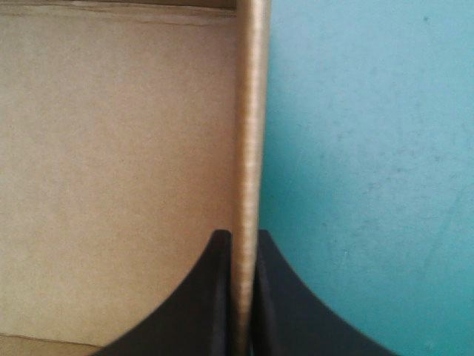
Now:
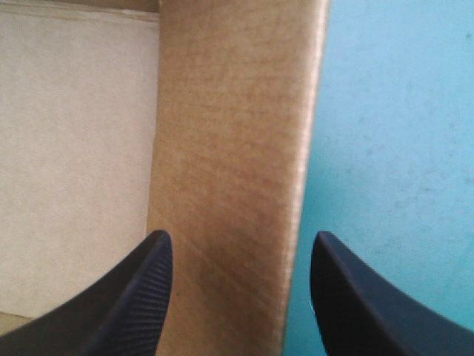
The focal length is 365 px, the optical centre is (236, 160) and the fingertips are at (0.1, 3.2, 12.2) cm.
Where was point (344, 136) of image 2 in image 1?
[314, 123]
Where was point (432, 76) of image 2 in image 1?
[396, 59]
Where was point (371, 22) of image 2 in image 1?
[333, 12]
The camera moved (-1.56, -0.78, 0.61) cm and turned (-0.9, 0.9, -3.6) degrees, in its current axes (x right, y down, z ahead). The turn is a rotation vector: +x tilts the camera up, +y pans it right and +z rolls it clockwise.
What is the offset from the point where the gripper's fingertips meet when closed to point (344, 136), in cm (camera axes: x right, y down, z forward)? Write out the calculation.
In image 1: (314, 123)
Lens distortion: small
Corrected for the turn = (314, 123) rotated by (0.9, -0.9, 3.6) degrees = (310, 122)
Parallax in x = 310 - 344 = -34 px
Pixels from centre = 310 - 236 = 74 px
Depth = (focal length · move right - pixels from centre · move ahead) / parallax = (365 · (-1.56) - 74 · 0.61) / (-34) = (-569.4 - 45.14) / (-34) = -614.54 / (-34) = 18.1 cm
Right of the camera = (x - centre x) · depth / focal length = (344 - 236) · 18.1 / 365 = 5.4 cm
Down from the camera = (y - centre y) · depth / focal length = (136 - 160) · 18.1 / 365 = -1.2 cm
Offset = (right, down, depth) - fingertips = (5.4, -1.2, 18.1) - (0.1, 3.2, 12.2) = (5.3, -4.4, 5.9) cm
Between the fingers? no
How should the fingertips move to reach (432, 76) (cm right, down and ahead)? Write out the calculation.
In image 1: (396, 59)
Lens distortion: small
Corrected for the turn = (396, 59) rotated by (0.9, -0.9, 3.6) degrees = (396, 64)
Parallax in x = 396 - 432 = -36 px
Pixels from centre = 396 - 236 = 160 px
Depth = (focal length · move right - pixels from centre · move ahead) / parallax = (365 · (-1.56) - 160 · 0.61) / (-36) = (-569.4 - 97.6) / (-36) = -667 / (-36) = 18.5 cm
Right of the camera = (x - centre x) · depth / focal length = (432 - 236) · 18.5 / 365 = 9.9 cm
Down from the camera = (y - centre y) · depth / focal length = (76 - 160) · 18.5 / 365 = -4.3 cm
Offset = (right, down, depth) - fingertips = (9.9, -4.3, 18.5) - (0.1, 3.2, 12.2) = (9.8, -7.5, 6.3) cm
Between the fingers? no
